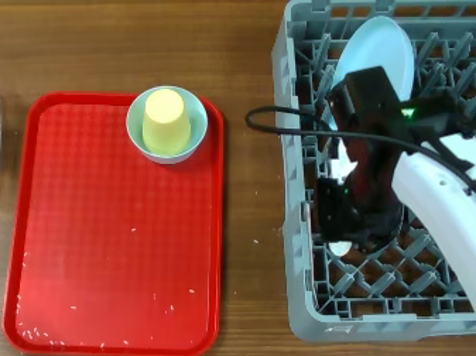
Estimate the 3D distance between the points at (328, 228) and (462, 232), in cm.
22.9
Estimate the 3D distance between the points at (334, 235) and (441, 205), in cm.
21.9
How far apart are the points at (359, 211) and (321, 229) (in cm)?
4.9
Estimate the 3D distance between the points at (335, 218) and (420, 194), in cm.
18.6
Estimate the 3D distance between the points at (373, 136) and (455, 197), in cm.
9.2
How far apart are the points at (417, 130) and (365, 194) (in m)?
0.12
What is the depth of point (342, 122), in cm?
65.1
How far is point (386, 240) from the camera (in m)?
0.72
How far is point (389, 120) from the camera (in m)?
0.54
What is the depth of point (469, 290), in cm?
49.2
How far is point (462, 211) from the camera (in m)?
0.49
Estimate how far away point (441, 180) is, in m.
0.51
